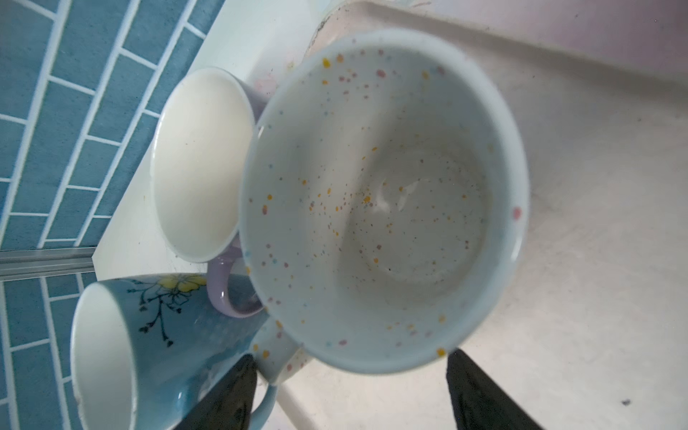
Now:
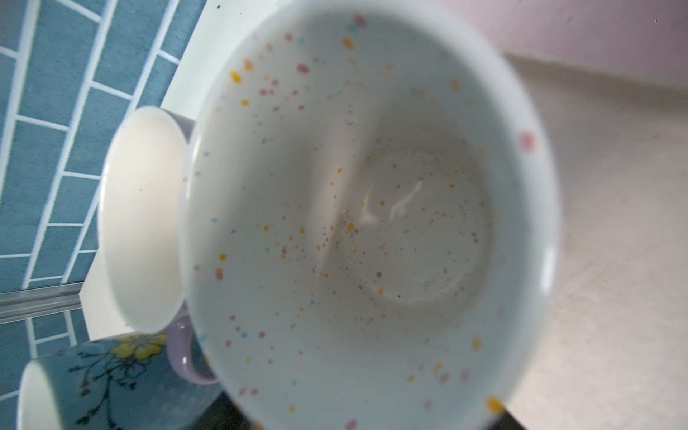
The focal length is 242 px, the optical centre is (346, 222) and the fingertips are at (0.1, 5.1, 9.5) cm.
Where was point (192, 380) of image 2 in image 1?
[227, 313]
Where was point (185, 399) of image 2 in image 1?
[219, 329]
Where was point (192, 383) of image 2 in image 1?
[226, 316]
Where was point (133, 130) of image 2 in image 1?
[189, 88]
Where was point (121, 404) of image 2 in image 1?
[171, 323]
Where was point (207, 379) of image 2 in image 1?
[240, 313]
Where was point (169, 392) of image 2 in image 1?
[207, 321]
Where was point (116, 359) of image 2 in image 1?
[163, 288]
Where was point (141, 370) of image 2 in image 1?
[184, 299]
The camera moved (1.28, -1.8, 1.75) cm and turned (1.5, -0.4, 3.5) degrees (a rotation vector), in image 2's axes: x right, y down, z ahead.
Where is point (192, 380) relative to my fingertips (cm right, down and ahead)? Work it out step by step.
Same point in image 1: (227, 313)
Lens distortion: small
Corrected for the turn = (227, 313) rotated by (-1.5, 0.4, -3.5) degrees = (234, 327)
Shift in y = 327 - 380 = -53 px
Pixels from centre = 327 - 222 = 105 px
Depth = (focal length * move down - pixels from centre * move ahead) / shift = (242 * (-1.8) - 105 * 1.75) / (-53) = (-435.6 - 183.75) / (-53) = -619.35 / (-53) = 11.7 cm
Right of the camera: about -7.5 cm
Down from the camera: about 7.1 cm
Offset = (right, down, depth) - fingertips = (-7.5, 7.1, 11.7) - (0.1, 5.1, 9.5) = (-7.6, 2.0, 2.2) cm
Between the fingers? no
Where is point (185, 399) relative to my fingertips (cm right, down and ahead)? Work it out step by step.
Same point in image 1: (219, 329)
Lens distortion: small
Corrected for the turn = (219, 329) rotated by (-1.5, 0.4, -3.5) degrees = (227, 344)
Shift in y = 344 - 399 = -55 px
Pixels from centre = 344 - 222 = 122 px
Depth = (focal length * move down - pixels from centre * move ahead) / shift = (242 * (-1.8) - 122 * 1.75) / (-55) = (-435.6 - 213.5) / (-55) = -649.1 / (-55) = 11.8 cm
Right of the camera: about -8.0 cm
Down from the camera: about 8.0 cm
Offset = (right, down, depth) - fingertips = (-8.0, 8.0, 11.8) - (0.1, 5.1, 9.5) = (-8.1, 2.9, 2.3) cm
Between the fingers? no
